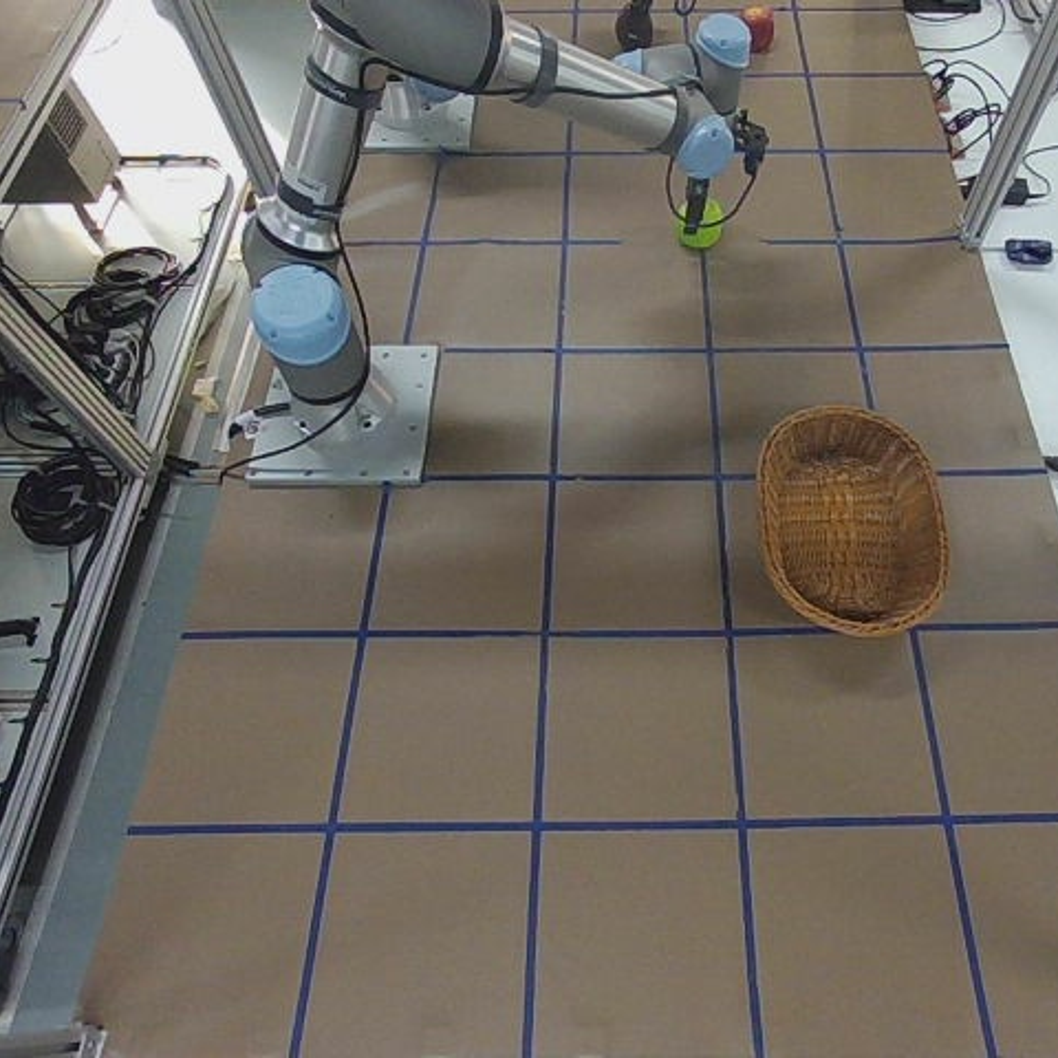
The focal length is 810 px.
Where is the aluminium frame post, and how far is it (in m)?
(1056, 47), 1.101 m
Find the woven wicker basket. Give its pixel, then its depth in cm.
(854, 514), 112.7 cm
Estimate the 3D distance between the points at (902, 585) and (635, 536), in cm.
36.2
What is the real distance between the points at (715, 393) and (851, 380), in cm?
21.5
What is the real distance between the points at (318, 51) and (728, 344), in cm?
68.5
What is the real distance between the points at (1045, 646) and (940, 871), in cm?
32.6
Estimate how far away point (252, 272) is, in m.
1.096
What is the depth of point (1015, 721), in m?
1.000
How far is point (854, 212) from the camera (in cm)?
145.7
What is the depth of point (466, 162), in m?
1.528
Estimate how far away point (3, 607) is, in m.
1.791
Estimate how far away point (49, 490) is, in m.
1.947
